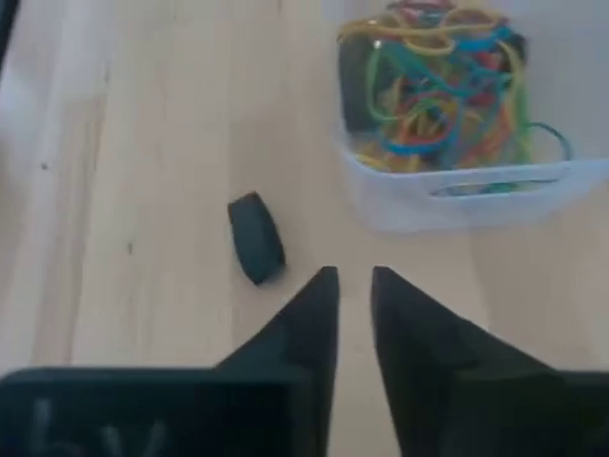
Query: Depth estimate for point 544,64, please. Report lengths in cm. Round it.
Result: Looks like 29 centimetres.
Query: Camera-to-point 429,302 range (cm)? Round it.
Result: About 8 centimetres from the camera.
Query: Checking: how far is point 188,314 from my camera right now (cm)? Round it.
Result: 24 centimetres.
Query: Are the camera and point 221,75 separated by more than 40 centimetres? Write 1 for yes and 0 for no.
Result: 0
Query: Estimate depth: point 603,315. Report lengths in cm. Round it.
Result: It's roughly 22 centimetres from the lens.
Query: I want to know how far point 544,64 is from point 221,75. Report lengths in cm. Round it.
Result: Just about 24 centimetres.
